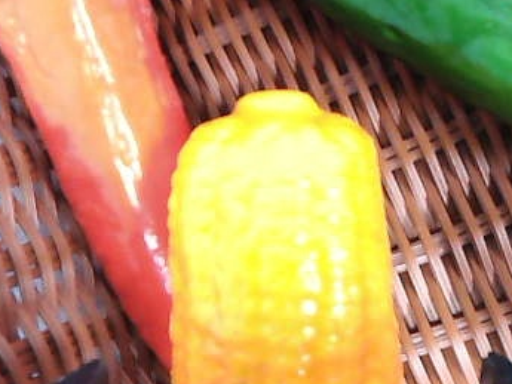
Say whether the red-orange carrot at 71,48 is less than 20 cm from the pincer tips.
yes
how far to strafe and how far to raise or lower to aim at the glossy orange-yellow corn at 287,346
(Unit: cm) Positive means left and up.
[0.3, 0.5]
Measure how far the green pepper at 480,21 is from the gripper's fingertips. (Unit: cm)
8.0
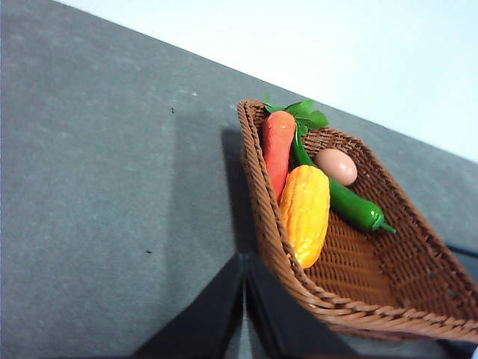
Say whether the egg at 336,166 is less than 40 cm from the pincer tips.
yes
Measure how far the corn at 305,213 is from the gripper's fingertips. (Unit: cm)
17.8
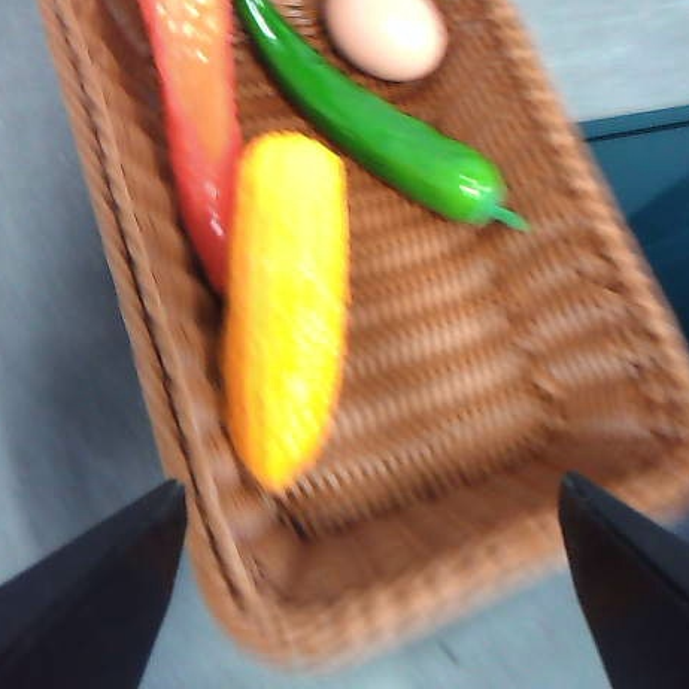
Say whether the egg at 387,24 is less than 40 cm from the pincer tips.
yes
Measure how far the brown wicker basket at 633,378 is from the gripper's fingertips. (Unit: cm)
18.8
